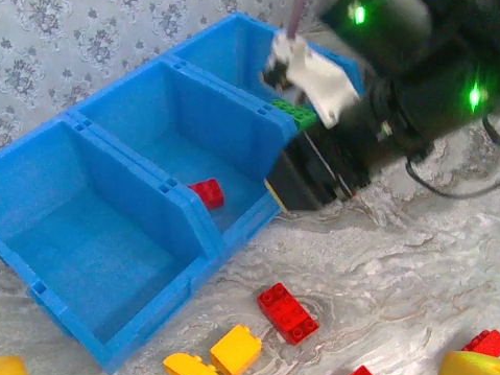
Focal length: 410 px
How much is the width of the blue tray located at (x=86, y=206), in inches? ~9.8 inches.
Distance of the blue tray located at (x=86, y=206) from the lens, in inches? ~20.5 inches.
